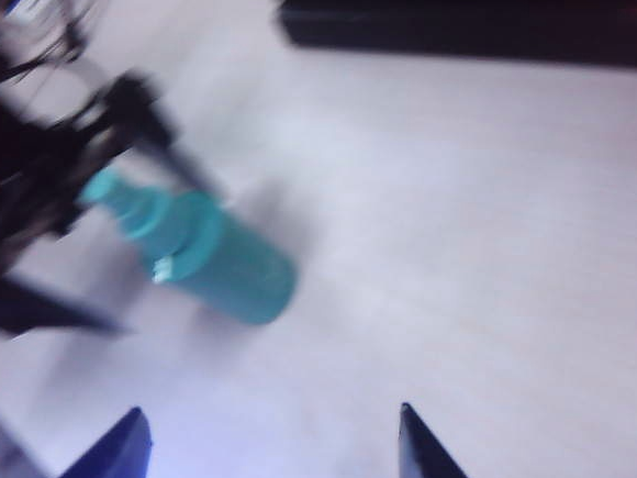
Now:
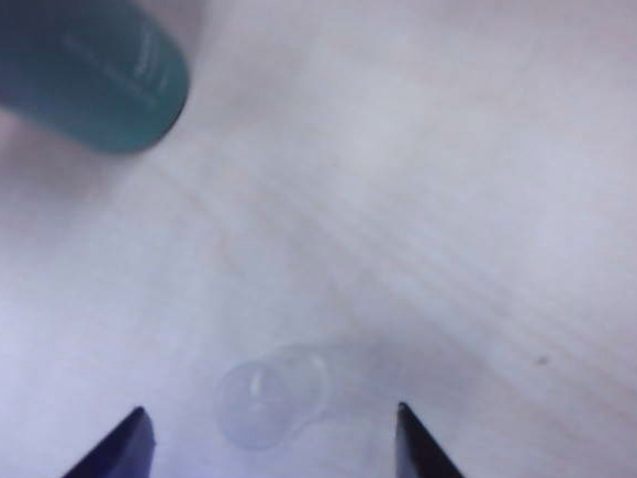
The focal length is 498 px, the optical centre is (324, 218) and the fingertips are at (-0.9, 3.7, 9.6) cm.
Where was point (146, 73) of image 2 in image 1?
[271, 278]
